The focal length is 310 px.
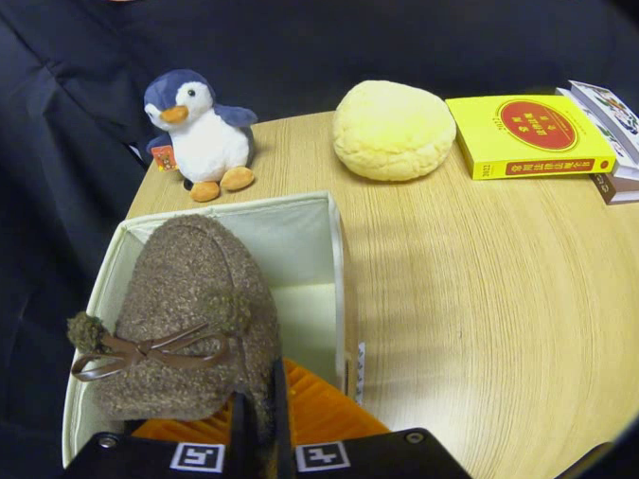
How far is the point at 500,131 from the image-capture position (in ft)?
1.262

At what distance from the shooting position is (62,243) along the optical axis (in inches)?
25.87

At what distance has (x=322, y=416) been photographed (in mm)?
92

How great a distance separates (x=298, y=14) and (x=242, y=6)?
0.350ft

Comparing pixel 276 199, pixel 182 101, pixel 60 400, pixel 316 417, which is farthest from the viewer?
pixel 60 400

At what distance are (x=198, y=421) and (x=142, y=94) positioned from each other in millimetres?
858

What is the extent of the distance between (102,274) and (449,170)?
1.465ft

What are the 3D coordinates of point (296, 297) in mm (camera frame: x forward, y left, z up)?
(331, 23, -72)

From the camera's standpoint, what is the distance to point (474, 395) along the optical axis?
25.2cm

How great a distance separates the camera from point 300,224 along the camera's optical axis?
0.775 feet

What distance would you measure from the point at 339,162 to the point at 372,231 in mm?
152

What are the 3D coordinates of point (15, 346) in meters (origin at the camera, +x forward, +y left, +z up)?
(0.412, 0.682, -0.299)

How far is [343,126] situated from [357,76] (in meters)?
0.266

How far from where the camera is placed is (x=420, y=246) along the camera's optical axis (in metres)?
0.365

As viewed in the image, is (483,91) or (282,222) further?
(483,91)

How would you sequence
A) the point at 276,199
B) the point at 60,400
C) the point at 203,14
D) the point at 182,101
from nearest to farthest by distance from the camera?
1. the point at 276,199
2. the point at 182,101
3. the point at 203,14
4. the point at 60,400

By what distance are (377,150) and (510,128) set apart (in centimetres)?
24.1

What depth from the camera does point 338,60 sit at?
51.2 centimetres

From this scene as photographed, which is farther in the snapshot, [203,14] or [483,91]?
[483,91]

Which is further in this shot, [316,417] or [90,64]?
[90,64]

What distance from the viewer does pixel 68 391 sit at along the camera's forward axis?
0.145 metres

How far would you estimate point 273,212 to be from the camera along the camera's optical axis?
8.82 inches

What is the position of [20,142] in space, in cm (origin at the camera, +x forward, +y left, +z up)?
(46.6, 72.9, 28.9)
